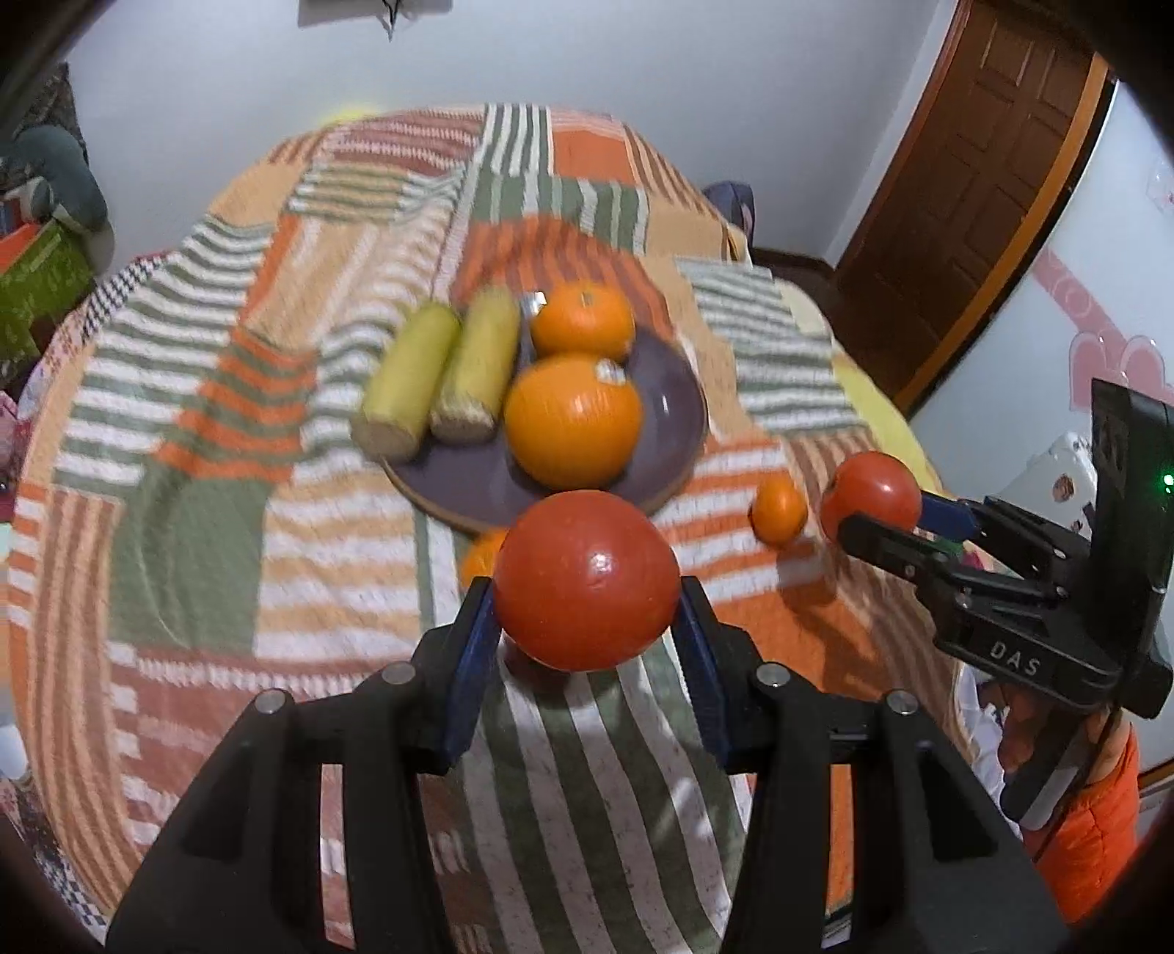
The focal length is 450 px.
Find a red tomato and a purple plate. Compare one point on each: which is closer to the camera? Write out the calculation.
Red tomato: pixel (585, 580), depth ≈ 9.4 cm
Purple plate: pixel (661, 441), depth ≈ 24.9 cm
Comparison: 9.4 < 24.9
Answer: red tomato
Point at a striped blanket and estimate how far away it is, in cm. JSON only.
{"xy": [221, 470], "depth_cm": 19.0}
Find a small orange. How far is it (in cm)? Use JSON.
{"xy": [780, 508], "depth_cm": 22.4}
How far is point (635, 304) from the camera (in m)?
0.335
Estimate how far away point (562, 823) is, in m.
0.122
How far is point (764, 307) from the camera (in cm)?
39.4
